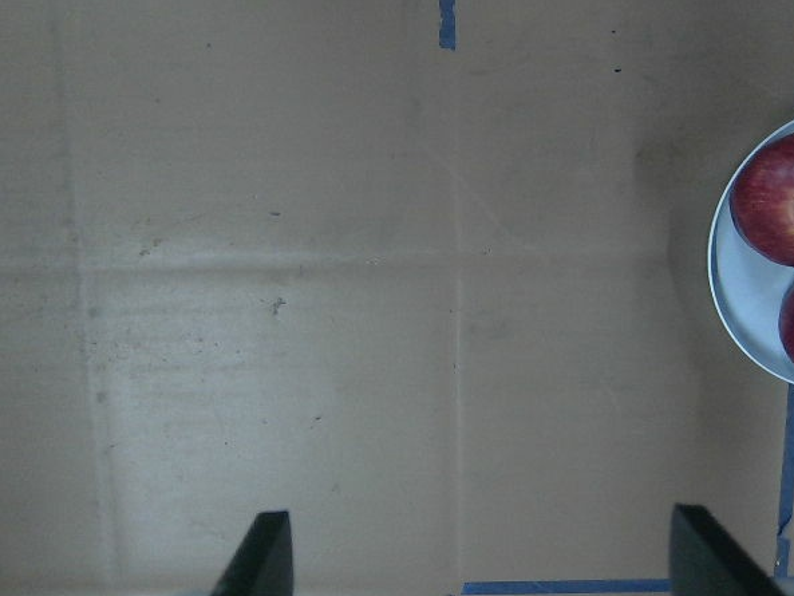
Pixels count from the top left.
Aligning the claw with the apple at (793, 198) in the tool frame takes 18.5 centimetres right and 9.6 centimetres up.
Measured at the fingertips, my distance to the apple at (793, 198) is 28.0 centimetres.
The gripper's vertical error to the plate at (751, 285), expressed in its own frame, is 4.4 centimetres up.
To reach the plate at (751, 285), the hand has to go right.
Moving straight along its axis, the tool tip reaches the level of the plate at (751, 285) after 24.9 centimetres.
